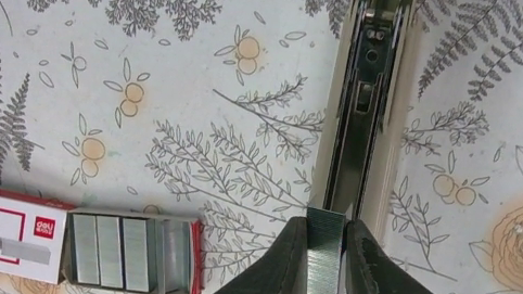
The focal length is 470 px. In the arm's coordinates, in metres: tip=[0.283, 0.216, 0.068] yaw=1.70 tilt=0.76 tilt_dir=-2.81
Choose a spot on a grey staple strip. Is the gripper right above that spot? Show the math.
Grey staple strip: at (323, 220)
Spot straight below the gripper: (327, 230)
Gap right in the image ≈ 0.001 m
Gap up in the image ≈ 0.005 m
Image right, in the arm's axes = (cos(yaw), sin(yaw)) = (cos(1.70), sin(1.70)) = (-0.129, 0.992)
Image up, in the arm's axes = (-sin(yaw), cos(yaw)) = (-0.992, -0.129)
Move = gap right · image right + gap up · image up = 0.001 · (-0.129, 0.992) + 0.005 · (-0.992, -0.129) = (-0.005, 0.000) m
New position = tip + move = (0.283, 0.216) + (-0.005, 0.000) = (0.278, 0.216) m
Length of the move = √((-0.005)² + 0.000²) = 0.005 m
Lined up (within 0.02 m)? 0.005 < 0.02, so yes
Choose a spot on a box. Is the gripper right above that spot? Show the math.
Box: at (1, 231)
Spot straight below the gripper: (327, 230)
Gap right in the image ≈ -0.172 m
Gap up in the image ≈ -0.020 m
Image right, in the arm's axes = (cos(yaw), sin(yaw)) = (cos(1.70), sin(1.70)) = (-0.129, 0.992)
Image up, in the arm's axes = (-sin(yaw), cos(yaw)) = (-0.992, -0.129)
Move = gap right · image right + gap up · image up = -0.172 · (-0.129, 0.992) + (-0.020) · (-0.992, -0.129) = (0.042, -0.168) m
New position = tip + move = (0.283, 0.216) + (0.042, -0.168) = (0.325, 0.048) m
Length of the move = √(0.042² + (-0.168)²) = 0.173 m
Lined up (within 0.02 m)? 0.173 ≥ 0.02, so no
